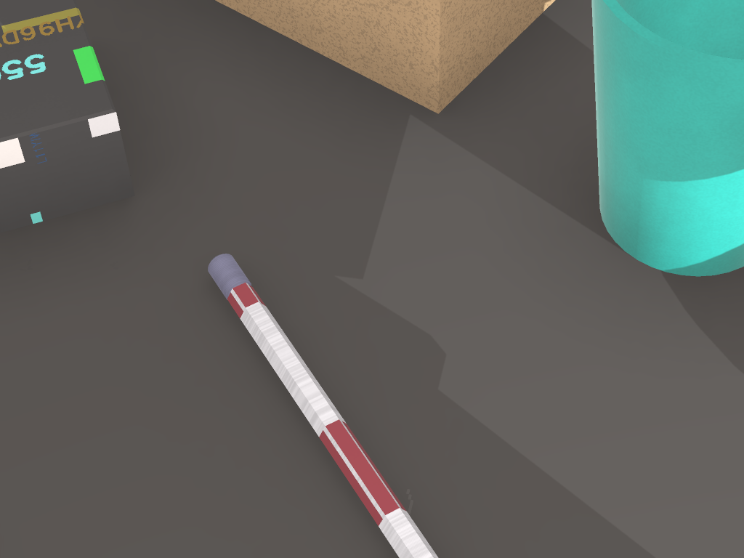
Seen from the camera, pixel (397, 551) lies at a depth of 36.2 cm.
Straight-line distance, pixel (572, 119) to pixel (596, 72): 7.4 cm.
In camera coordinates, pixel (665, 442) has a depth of 38.6 cm.
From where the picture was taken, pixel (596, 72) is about 39.0 cm away.
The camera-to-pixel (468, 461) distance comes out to 38.3 cm.
